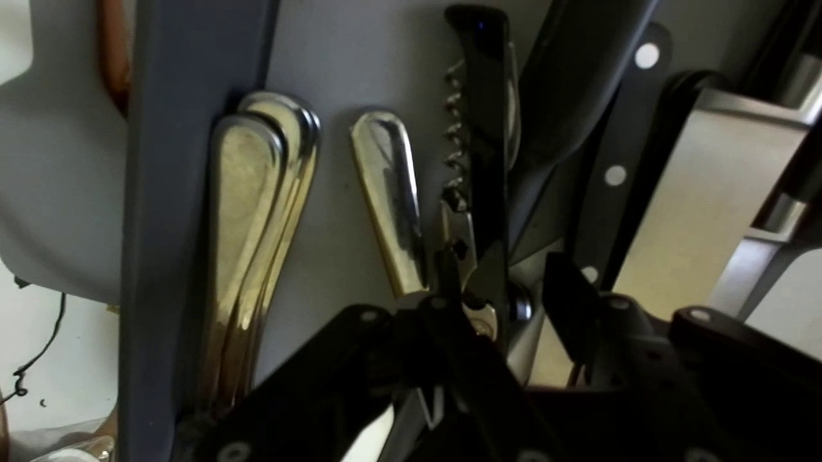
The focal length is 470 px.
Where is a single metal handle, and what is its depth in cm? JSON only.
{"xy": [388, 192], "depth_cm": 16.9}
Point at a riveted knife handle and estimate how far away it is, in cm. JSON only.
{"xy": [617, 161], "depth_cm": 16.1}
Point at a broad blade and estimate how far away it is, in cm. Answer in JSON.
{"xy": [693, 206], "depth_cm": 16.2}
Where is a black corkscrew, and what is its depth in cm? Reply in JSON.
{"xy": [486, 147], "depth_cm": 15.3}
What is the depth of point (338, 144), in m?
0.168
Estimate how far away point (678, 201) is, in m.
0.162
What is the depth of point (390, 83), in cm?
15.9
